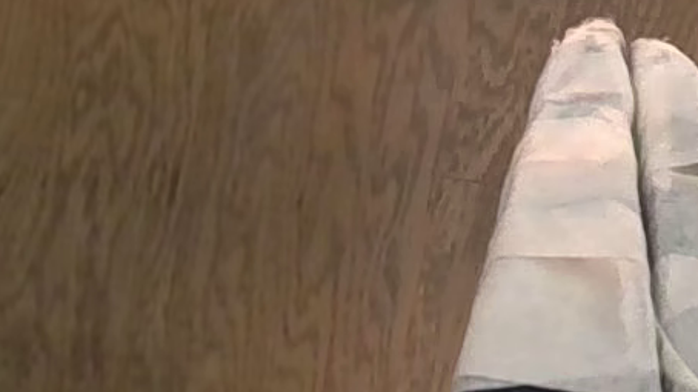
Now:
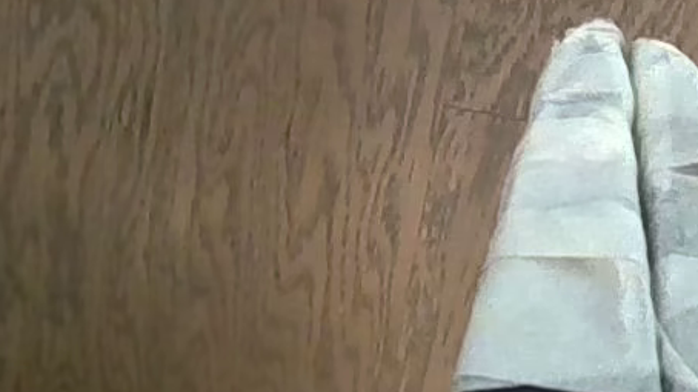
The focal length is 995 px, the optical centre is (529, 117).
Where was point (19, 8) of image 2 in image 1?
[67, 92]
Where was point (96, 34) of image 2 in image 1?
[134, 114]
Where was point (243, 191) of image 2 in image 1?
[258, 252]
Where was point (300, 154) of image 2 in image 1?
[311, 219]
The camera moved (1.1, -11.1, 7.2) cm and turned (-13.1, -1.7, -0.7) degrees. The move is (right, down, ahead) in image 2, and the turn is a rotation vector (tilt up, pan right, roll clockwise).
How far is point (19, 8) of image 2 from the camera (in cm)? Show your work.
Same point in image 1: (67, 92)
Lens distortion: small
Without the rotation = (67, 92) rotated by (13.1, 1.7, 0.7) degrees = (90, -145)
Parallax in y = -145 − 8 = -153 px
Pixels from centre = -145 − 117 = -262 px
Depth = (focal length × move down − pixels from centre × move ahead) ÷ parallax = (995 × (-11.1) − (-262) × 7.2) ÷ (-153) = (-11044.5 − (-1886.4)) ÷ (-153) = -9158.1 ÷ (-153) = 59.9 cm
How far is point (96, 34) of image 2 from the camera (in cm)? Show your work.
Same point in image 1: (134, 114)
Lens distortion: small
Without the rotation = (134, 114) rotated by (13.1, 1.7, 0.7) degrees = (159, -121)
Parallax in y = -121 − 34 = -155 px
Pixels from centre = -121 − 117 = -238 px
Depth = (focal length × move down − pixels from centre × move ahead) ÷ parallax = (995 × (-11.1) − (-238) × 7.2) ÷ (-155) = (-11044.5 − (-1713.6)) ÷ (-155) = -9330.9 ÷ (-155) = 60.2 cm
